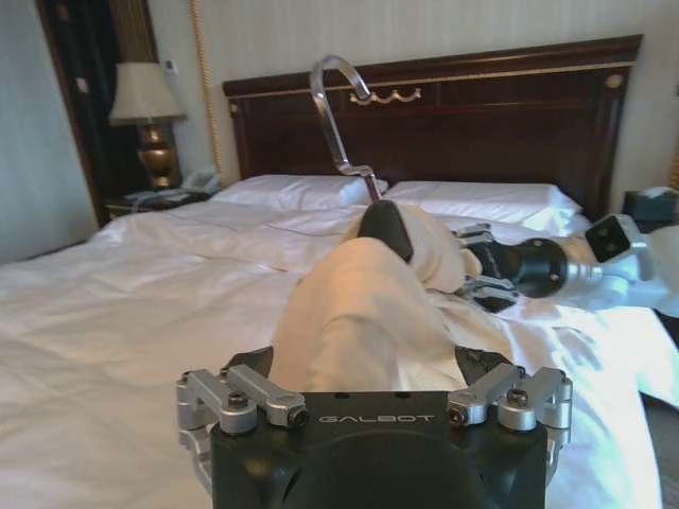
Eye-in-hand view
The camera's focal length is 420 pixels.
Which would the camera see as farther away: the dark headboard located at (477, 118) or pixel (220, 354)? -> The dark headboard located at (477, 118) is more distant.
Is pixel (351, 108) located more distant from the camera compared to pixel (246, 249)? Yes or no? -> Yes.
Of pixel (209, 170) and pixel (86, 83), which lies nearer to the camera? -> The nearer one is pixel (209, 170).
